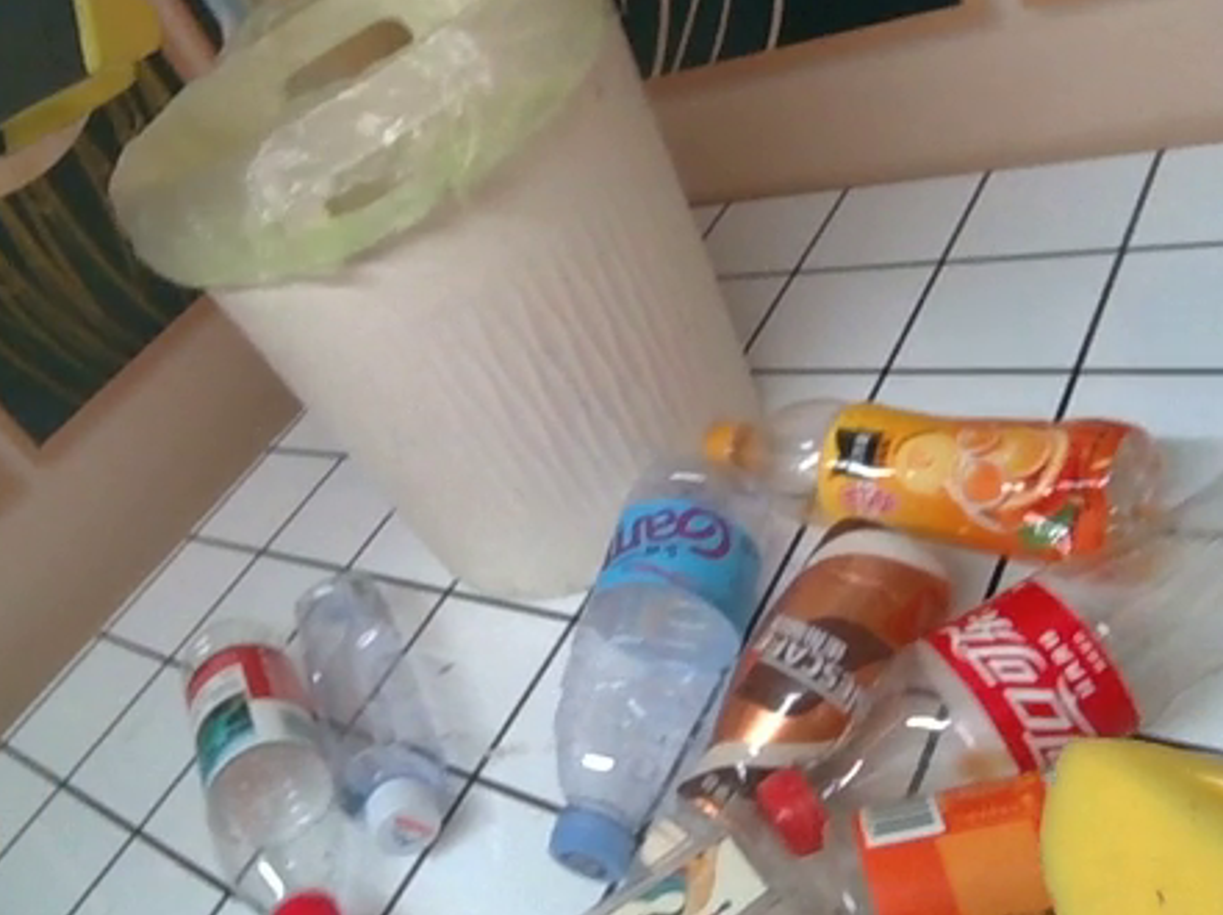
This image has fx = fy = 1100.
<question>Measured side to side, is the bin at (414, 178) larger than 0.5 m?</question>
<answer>No.</answer>
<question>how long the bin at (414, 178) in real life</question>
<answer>0.346 m.</answer>
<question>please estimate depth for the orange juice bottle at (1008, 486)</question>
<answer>0.437 m.</answer>
